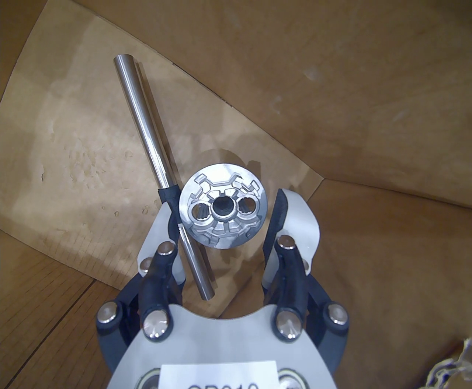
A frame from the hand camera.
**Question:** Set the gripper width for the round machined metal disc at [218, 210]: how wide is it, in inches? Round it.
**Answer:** 2 inches

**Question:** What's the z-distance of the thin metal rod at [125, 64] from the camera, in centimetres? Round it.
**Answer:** 12 centimetres

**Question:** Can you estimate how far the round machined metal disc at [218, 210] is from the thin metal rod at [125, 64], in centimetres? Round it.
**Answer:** 13 centimetres

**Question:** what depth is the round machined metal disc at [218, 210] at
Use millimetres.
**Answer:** 121 millimetres

